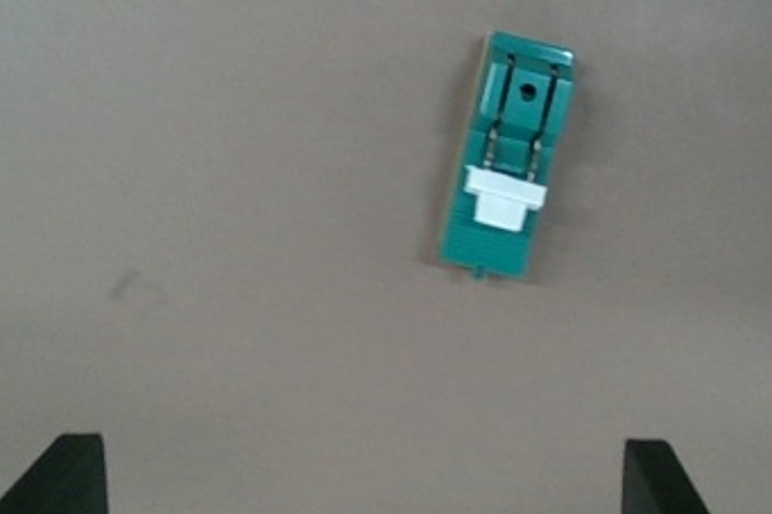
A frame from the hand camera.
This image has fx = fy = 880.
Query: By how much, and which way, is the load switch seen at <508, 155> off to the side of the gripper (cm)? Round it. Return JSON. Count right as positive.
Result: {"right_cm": 5}
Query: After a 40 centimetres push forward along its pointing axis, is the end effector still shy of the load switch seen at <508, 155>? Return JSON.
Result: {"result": false}
